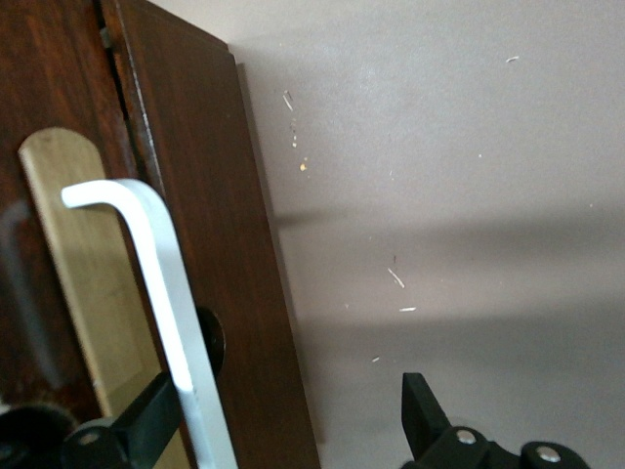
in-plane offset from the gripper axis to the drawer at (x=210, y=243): 1.8 inches to the left / 2.2 inches up
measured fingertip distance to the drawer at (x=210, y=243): 3.3 inches
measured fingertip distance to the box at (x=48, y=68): 6.0 inches
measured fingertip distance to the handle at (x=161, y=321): 2.5 inches
